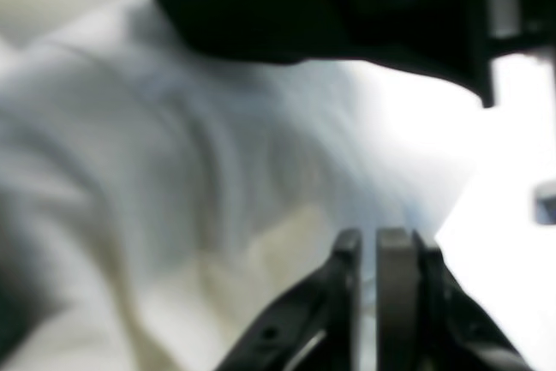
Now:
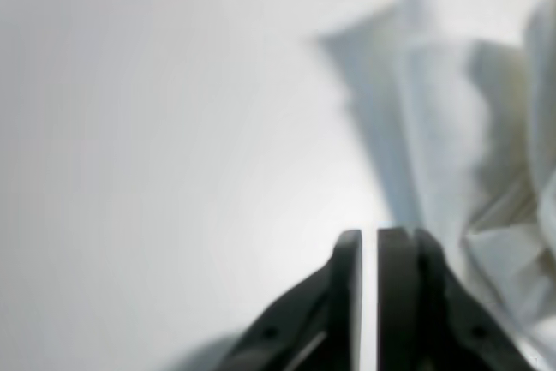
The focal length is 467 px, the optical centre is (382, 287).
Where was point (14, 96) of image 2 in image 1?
out of view
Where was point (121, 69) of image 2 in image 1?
out of view
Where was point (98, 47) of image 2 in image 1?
out of view
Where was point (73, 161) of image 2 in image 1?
out of view
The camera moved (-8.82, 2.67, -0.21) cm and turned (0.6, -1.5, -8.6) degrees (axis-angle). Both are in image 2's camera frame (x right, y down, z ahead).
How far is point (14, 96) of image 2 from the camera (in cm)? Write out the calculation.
Match in image 1: out of view, so can't triangulate
Depth ≈ 12.5 cm
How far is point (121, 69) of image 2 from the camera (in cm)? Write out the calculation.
Match in image 1: out of view, so can't triangulate
Depth ≈ 14.0 cm
